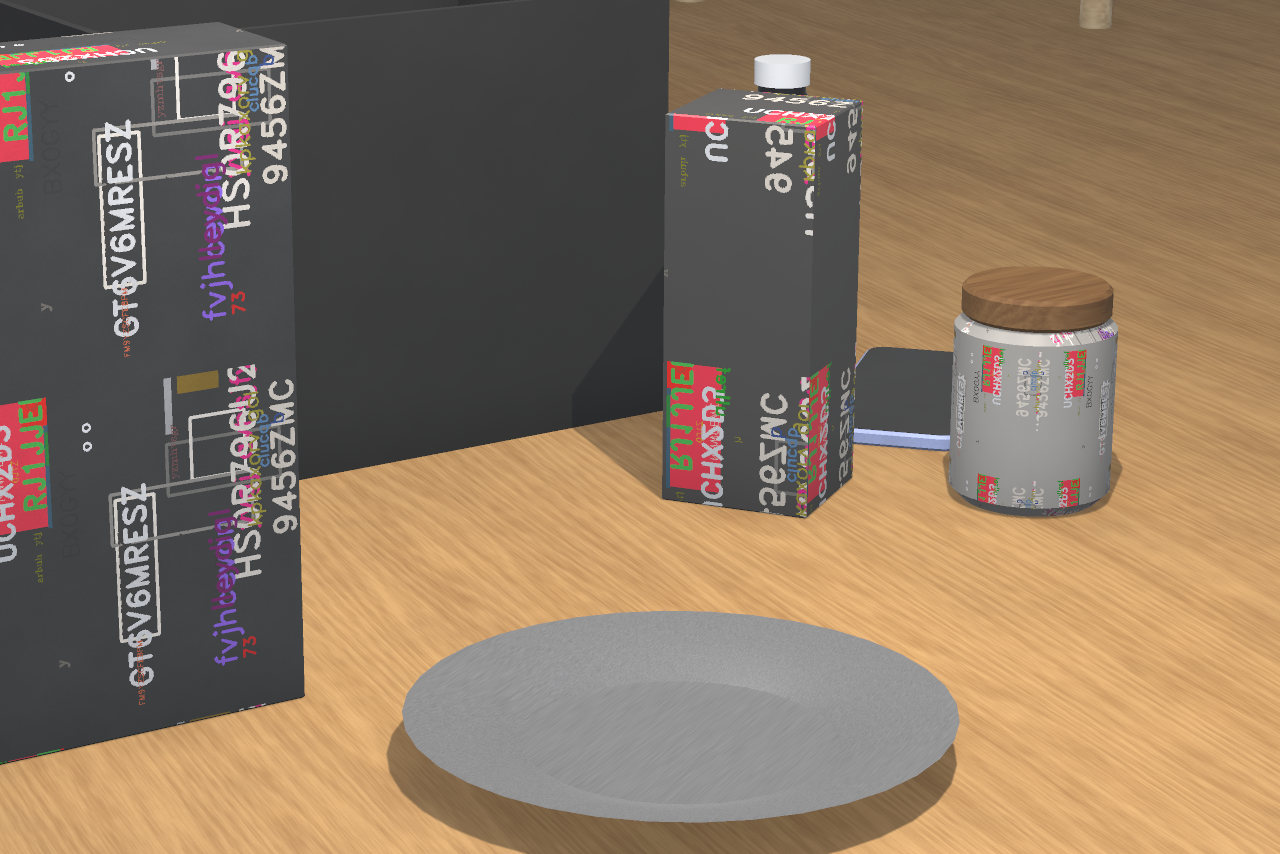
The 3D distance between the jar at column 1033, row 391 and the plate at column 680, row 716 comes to 0.31 m.
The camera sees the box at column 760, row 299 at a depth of 1.42 m.
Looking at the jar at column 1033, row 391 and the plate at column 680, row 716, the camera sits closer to the plate.
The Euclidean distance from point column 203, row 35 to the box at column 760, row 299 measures 0.35 m.
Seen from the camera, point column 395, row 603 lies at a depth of 1.33 m.
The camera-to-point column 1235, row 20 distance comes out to 2.79 m.
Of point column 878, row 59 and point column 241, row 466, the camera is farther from point column 878, row 59.
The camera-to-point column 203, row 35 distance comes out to 1.17 m.
